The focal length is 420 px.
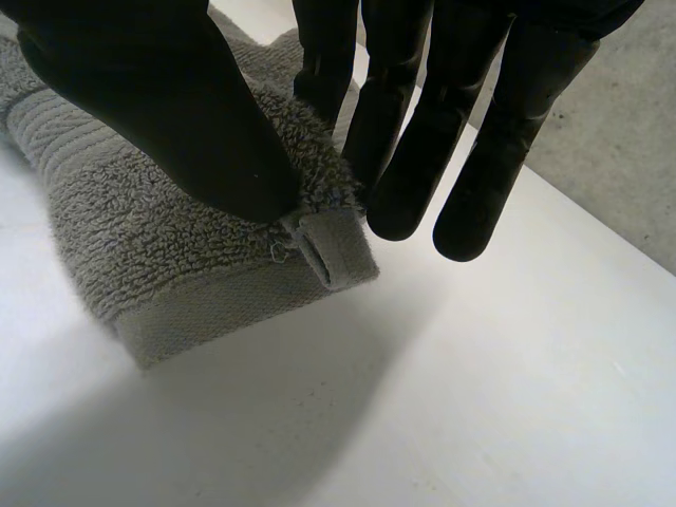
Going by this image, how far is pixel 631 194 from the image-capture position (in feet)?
1.782

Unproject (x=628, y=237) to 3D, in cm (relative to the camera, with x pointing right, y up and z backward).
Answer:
(39.9, 1.7, -55.8)

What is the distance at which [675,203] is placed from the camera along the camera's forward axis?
1.708 feet

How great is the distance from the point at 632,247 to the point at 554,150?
0.163 metres

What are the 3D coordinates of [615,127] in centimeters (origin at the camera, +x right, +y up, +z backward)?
(36.3, 15.9, -53.2)

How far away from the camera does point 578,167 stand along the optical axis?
1.863 feet

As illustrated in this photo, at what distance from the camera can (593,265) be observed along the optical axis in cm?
45.5

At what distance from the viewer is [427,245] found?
342mm

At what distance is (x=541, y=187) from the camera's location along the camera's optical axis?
557 mm

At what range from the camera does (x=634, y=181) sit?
1.762ft

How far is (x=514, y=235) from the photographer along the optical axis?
1.420 ft

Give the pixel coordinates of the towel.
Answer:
[160,243]
